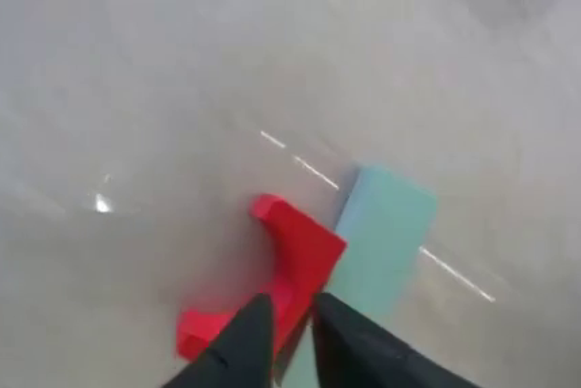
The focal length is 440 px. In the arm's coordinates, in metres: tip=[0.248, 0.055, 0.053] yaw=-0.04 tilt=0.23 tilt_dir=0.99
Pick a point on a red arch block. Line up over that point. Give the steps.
Red arch block: at (309, 246)
Going straight down, the gripper lands at: (266, 260)
Gap right in the picture: about 0.012 m
Gap up in the picture: about 0.009 m
Picture right, in the arm's axes = (cos(yaw), sin(yaw)) = (cos(-0.04), sin(-0.04)) = (0.999, -0.040)
Picture up, in the arm's axes = (-sin(yaw), cos(yaw)) = (0.040, 0.999)
Move = gap right * picture right + gap up * picture up = 0.012 * (0.999, -0.040) + 0.009 * (0.040, 0.999) = (0.012, 0.009) m
Target = tip + move = (0.248, 0.055) + (0.012, 0.009) = (0.260, 0.064) m
Length of the move = sqrt(0.012^2 + 0.009^2) = 0.015 m
Lined up before moving (within 0.02 m)? 0.015 < 0.02, so yes
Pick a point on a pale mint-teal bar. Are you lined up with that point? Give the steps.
Pale mint-teal bar: at (388, 215)
Going straight down, the gripper lands at: (266, 260)
Gap right in the picture: about 0.047 m
Gap up in the picture: about 0.018 m
Picture right, in the arm's axes = (cos(yaw), sin(yaw)) = (cos(-0.04), sin(-0.04)) = (0.999, -0.040)
Picture up, in the arm's axes = (-sin(yaw), cos(yaw)) = (0.040, 0.999)
Move = gap right * picture right + gap up * picture up = 0.047 * (0.999, -0.040) + 0.018 * (0.040, 0.999) = (0.048, 0.016) m
Target = tip + move = (0.248, 0.055) + (0.048, 0.016) = (0.296, 0.071) m
Length of the move = sqrt(0.048^2 + 0.016^2) = 0.051 m
Lined up (within 0.02 m)? 0.051 >= 0.02, so no
